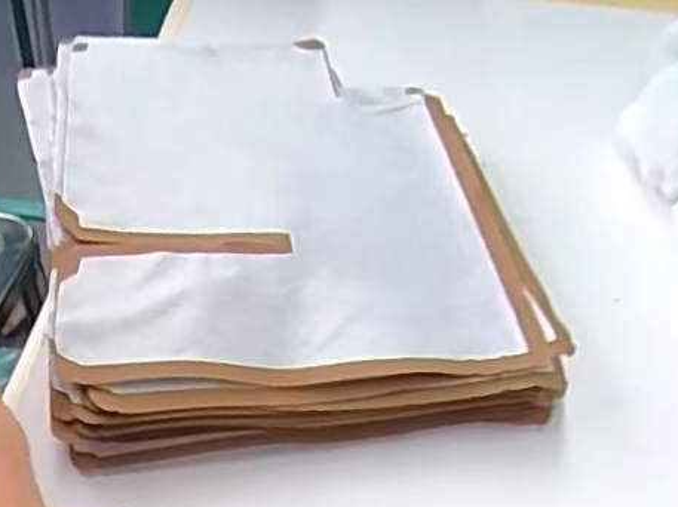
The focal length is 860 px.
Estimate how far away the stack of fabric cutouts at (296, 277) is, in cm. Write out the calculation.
Edge pixels: (47, 336), (570, 336)
True span ≈ 25.0 cm
Apparent span = 570 − 47 = 523 px
Distance from the camera = focal length × true span ÷ apparent span = 860 × 25.0 ÷ 523 = 41.1 cm
